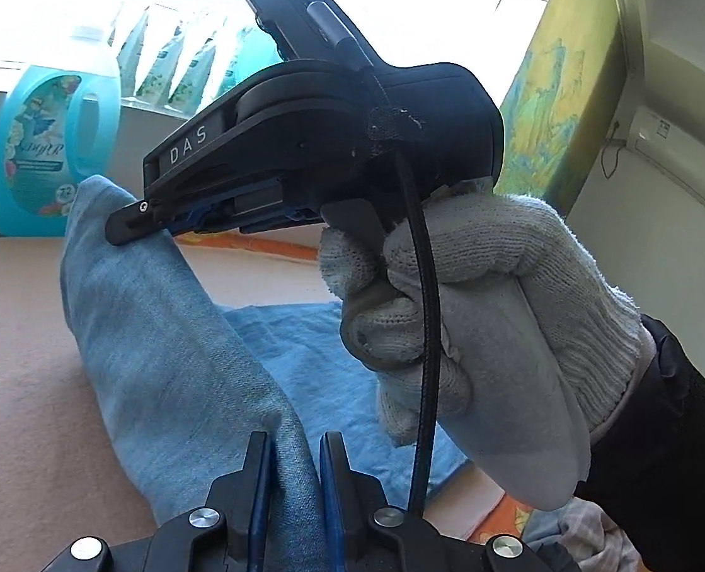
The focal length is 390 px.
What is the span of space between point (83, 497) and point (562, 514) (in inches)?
30.99

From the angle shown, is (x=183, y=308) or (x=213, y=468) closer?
(x=213, y=468)

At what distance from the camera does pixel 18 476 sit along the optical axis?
5.24 inches

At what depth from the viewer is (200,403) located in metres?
0.125

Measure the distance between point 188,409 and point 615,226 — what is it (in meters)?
2.342

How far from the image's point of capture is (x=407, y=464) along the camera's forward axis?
0.865 ft

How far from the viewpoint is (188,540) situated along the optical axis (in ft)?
0.191

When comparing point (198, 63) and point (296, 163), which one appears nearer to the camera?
point (296, 163)

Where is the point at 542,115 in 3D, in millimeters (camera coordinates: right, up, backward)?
(692, 625, -1166)

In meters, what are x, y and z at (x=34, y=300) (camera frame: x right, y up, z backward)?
(-0.282, -0.002, -0.259)

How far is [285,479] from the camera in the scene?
10.0 cm

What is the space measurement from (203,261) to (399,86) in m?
0.477

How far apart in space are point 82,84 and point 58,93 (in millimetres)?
28

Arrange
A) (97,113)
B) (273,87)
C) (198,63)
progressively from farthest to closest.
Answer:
(198,63) → (97,113) → (273,87)

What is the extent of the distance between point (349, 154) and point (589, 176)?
2.381m

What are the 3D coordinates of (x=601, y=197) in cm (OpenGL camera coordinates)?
(145.2, 56.0, -186.2)

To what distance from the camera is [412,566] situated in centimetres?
5.7

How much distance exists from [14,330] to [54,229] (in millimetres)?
183

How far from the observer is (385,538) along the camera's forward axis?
67 mm

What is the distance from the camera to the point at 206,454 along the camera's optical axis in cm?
11.7

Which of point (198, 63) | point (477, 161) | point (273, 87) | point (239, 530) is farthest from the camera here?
point (198, 63)

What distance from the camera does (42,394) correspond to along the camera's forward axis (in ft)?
0.627

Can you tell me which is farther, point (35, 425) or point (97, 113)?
point (97, 113)
